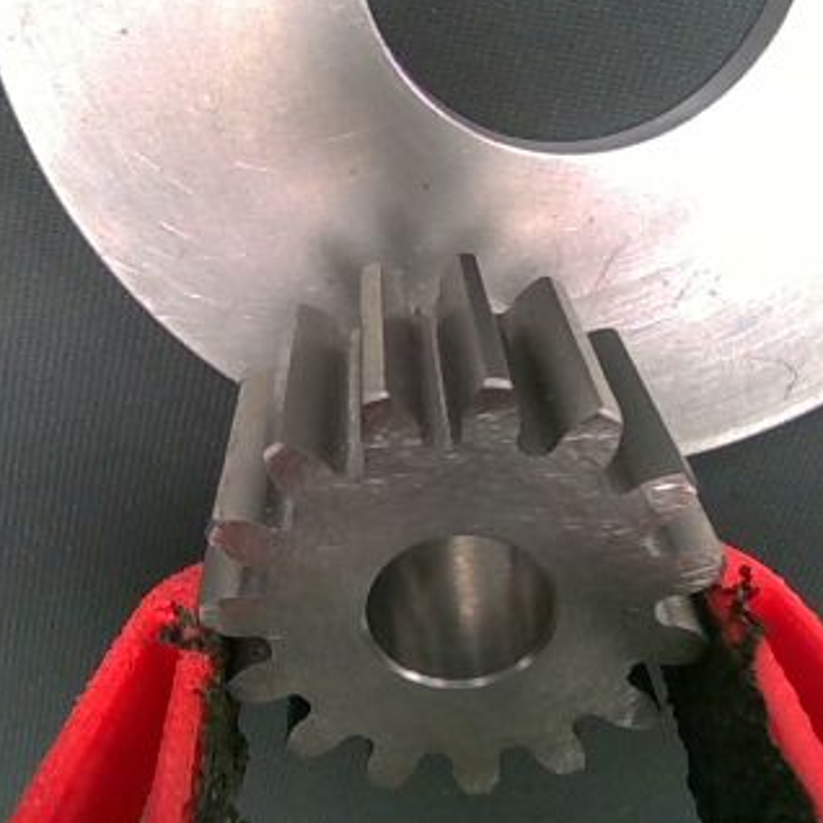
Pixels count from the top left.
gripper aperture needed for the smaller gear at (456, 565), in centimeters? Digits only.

4.0

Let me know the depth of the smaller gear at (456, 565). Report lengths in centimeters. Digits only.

8.8

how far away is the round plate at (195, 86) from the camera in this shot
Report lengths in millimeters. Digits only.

113

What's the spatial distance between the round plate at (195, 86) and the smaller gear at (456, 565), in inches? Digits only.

2.4

